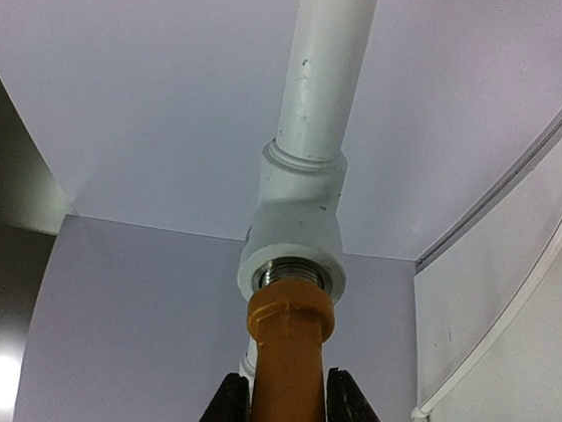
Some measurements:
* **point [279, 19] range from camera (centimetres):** 36.5
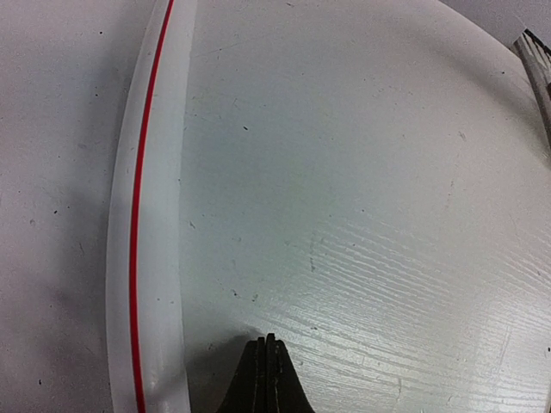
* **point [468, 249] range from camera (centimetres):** 12.7
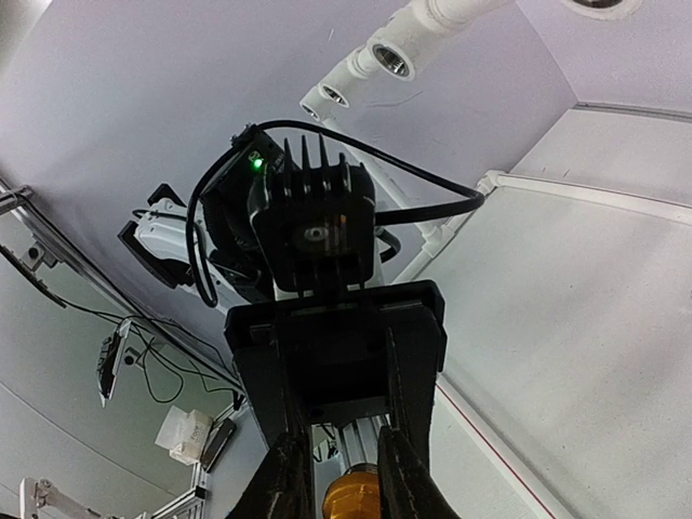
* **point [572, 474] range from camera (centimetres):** 28.4
